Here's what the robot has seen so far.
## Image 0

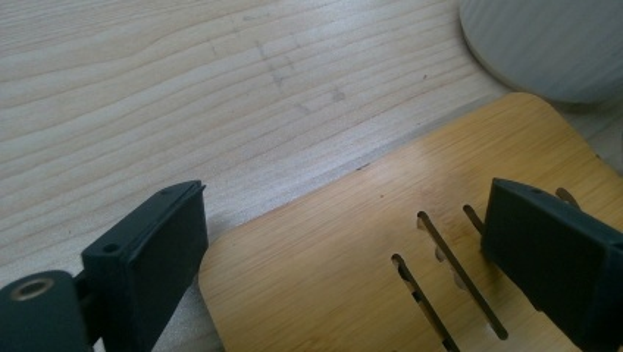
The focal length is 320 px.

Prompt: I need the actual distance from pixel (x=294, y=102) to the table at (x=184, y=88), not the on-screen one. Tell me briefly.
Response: Estimated: 4.5 centimeters.

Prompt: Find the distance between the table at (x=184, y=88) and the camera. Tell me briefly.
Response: It's about 12.8 centimeters away.

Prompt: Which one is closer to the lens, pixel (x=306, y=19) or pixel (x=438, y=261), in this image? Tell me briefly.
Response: Pixel (x=438, y=261) is closest.

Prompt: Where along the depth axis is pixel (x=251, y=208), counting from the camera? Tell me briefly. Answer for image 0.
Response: Pixel (x=251, y=208) sits about 11.1 centimeters away.

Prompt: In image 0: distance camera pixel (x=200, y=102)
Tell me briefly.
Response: It's about 12.6 centimeters away.

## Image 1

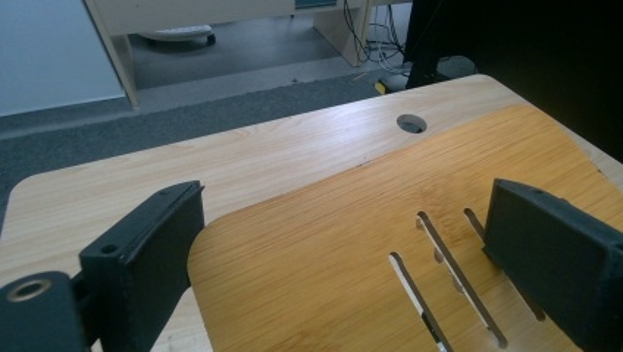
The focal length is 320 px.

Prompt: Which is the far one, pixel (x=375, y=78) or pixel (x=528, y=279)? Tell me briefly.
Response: Pixel (x=375, y=78) is deeper.

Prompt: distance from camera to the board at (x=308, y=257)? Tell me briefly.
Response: About 8.3 centimeters from the camera.

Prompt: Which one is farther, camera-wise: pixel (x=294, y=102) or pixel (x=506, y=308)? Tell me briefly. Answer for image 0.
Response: It would be pixel (x=294, y=102).

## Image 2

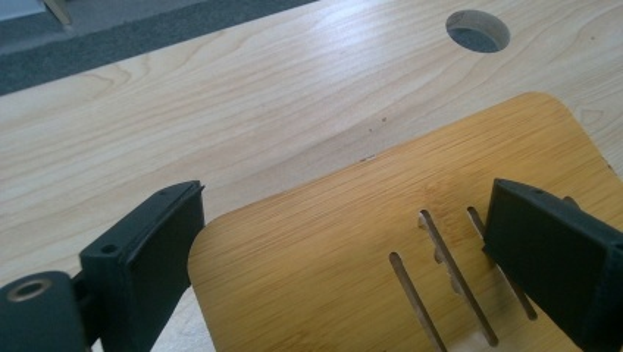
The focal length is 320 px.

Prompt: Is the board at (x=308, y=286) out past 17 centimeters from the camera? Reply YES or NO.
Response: NO

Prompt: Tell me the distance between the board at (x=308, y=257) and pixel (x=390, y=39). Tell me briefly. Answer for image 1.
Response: Roughly 204.4 centimeters.

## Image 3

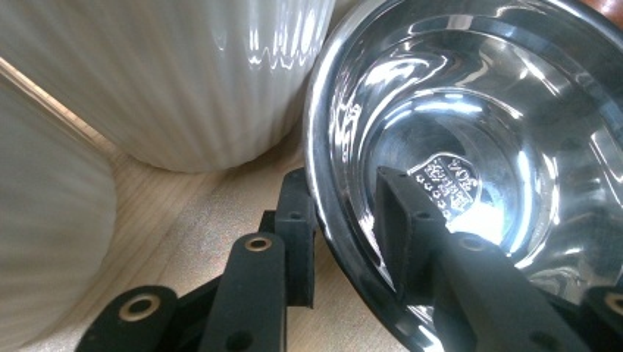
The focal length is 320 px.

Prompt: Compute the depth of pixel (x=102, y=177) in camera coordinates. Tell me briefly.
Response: Estimated at 10.7 centimeters.

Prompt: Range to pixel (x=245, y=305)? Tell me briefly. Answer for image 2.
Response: Estimated at 7.8 centimeters.

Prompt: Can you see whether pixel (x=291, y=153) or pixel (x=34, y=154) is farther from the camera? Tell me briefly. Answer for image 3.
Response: Pixel (x=291, y=153) is the more distant one.

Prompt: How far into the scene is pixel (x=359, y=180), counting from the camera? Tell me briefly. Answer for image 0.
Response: That's 10.4 centimeters.

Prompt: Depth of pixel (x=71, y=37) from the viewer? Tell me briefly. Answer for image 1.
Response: The camera is 116.0 centimeters from pixel (x=71, y=37).

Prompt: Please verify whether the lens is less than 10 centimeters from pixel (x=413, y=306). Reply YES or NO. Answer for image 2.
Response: YES

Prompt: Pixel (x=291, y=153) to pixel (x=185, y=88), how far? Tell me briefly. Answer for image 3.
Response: Around 6.9 centimeters.

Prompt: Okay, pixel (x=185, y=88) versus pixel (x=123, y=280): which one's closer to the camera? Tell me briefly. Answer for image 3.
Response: That would be pixel (x=185, y=88).

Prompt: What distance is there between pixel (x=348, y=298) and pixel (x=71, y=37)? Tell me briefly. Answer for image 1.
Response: Close to 150.1 centimeters.

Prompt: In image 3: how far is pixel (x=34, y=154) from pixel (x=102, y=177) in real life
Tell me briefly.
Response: Around 3.6 centimeters.

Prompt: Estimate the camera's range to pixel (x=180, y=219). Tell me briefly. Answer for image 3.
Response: Depth: 11.9 centimeters.

